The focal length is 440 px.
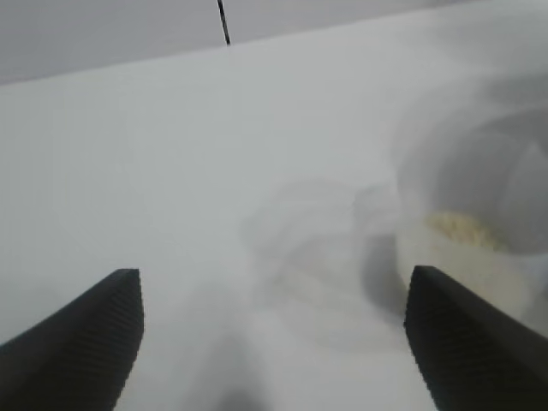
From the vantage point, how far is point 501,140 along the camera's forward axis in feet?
1.004

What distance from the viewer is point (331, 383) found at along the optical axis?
211 millimetres

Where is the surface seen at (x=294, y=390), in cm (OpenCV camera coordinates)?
(0.7, 9.3, 21.1)

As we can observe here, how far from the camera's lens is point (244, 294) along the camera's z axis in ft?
0.814

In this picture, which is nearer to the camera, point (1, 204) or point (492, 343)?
point (492, 343)

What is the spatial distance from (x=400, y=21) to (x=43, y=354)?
17.56 inches

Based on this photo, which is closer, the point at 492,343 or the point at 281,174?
the point at 492,343

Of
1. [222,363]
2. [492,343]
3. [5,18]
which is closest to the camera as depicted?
[492,343]

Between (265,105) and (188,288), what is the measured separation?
0.579 ft

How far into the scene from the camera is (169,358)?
0.229 metres

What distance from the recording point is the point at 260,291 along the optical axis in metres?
0.248

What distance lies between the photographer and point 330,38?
0.435 metres

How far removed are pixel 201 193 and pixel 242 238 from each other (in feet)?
0.172

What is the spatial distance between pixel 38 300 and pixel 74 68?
0.266 m

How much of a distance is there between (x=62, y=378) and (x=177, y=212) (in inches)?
8.60

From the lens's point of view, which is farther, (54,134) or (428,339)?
(54,134)

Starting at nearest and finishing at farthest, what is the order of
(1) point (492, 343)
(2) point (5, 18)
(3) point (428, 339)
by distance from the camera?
1. (1) point (492, 343)
2. (3) point (428, 339)
3. (2) point (5, 18)

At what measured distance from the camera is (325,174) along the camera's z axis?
30.6 cm

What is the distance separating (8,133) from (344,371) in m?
0.346

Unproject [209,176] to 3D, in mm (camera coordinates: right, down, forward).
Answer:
(-50, -12, 317)

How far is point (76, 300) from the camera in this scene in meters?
0.099

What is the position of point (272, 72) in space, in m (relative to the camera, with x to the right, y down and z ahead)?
(-0.006, -0.111, 0.405)

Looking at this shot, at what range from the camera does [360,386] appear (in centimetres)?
20.8
